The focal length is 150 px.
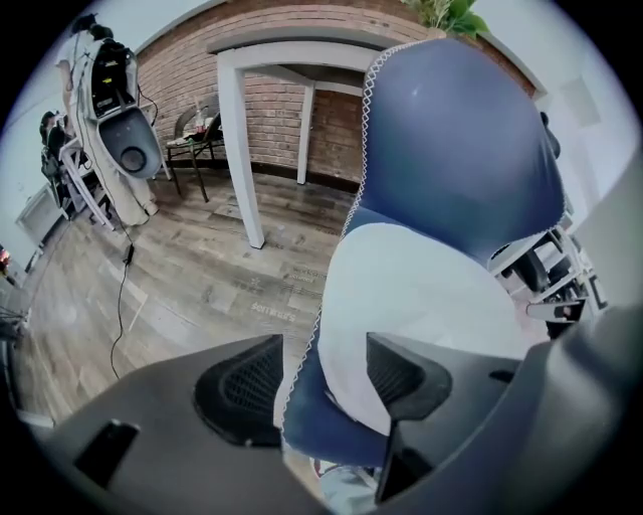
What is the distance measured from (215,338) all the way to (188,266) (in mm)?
388

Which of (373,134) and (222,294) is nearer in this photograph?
(373,134)

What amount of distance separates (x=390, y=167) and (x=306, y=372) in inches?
12.22

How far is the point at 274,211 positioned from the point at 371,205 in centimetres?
75.2

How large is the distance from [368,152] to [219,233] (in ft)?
2.714

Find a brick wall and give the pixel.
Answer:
[276, 101]

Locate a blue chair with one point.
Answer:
(456, 152)

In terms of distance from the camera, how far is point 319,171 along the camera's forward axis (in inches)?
43.04

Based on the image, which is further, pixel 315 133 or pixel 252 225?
pixel 315 133

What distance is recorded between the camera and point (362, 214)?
0.938ft

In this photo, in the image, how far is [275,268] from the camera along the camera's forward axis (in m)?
0.671

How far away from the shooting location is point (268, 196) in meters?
0.977

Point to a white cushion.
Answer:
(411, 302)

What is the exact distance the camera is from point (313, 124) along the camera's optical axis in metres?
0.826

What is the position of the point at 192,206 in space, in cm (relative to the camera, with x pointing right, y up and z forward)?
(-90.7, 35.7, 82.0)

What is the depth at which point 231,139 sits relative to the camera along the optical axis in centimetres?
31.7

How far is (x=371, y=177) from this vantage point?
0.242 metres

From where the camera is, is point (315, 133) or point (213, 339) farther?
point (315, 133)

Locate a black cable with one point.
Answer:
(119, 302)

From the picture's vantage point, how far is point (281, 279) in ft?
2.113

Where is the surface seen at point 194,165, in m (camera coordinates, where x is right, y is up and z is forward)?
(-0.787, 0.566, 0.664)

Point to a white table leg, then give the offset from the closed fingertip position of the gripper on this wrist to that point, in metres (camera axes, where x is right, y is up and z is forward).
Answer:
(239, 152), offset (-0.250, 0.359, 0.240)

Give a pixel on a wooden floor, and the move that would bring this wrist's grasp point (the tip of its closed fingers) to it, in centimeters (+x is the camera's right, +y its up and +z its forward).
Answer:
[192, 281], offset (-60.1, -4.9, 44.3)
